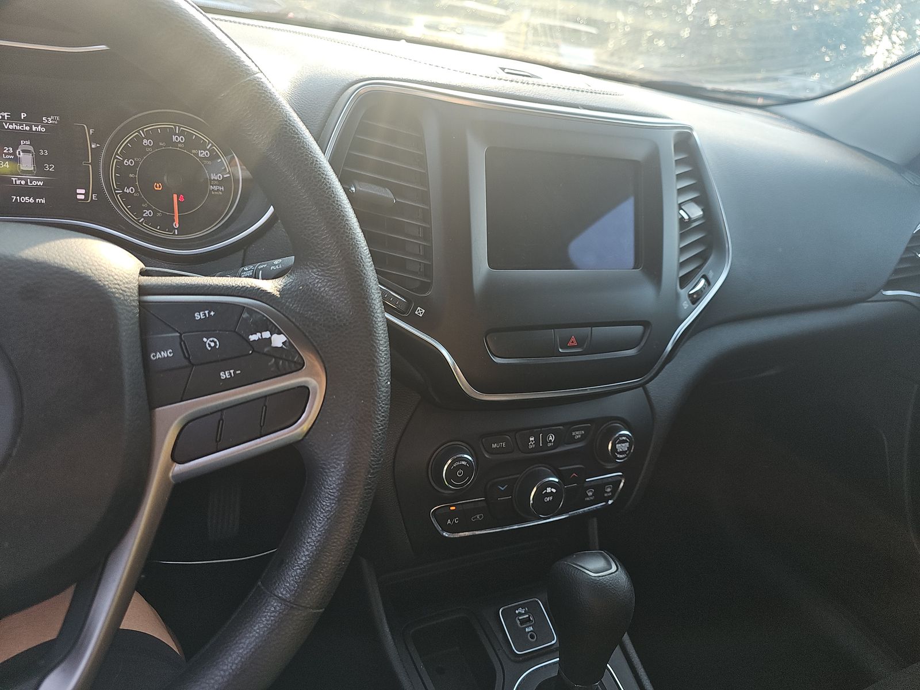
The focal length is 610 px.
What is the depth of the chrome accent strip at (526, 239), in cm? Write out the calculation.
Edges: (359, 224), (727, 227)
Actual size ≈ 31.6 cm
Size in pixels = √((727 − 359)² + (227 − 224)²) = 368 px
Distance from the camera = focal length × actual size ÷ size in pixels = 610 × 31.6 ÷ 368 = 52.4 cm
